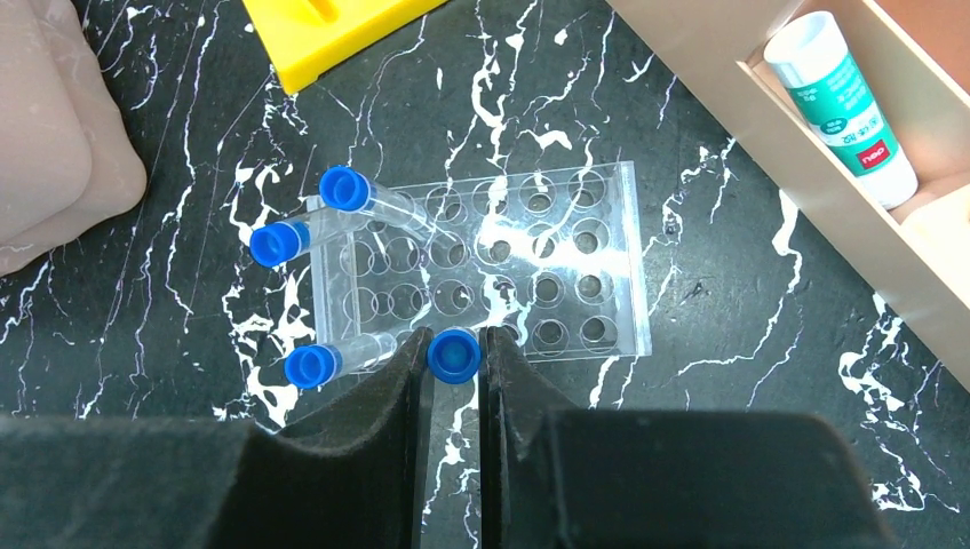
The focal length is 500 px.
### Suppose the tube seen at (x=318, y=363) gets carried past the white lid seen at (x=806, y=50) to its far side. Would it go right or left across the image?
right

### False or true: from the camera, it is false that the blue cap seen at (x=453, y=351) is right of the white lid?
true

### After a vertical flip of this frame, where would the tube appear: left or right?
left

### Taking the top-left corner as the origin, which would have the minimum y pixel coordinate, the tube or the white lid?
the white lid

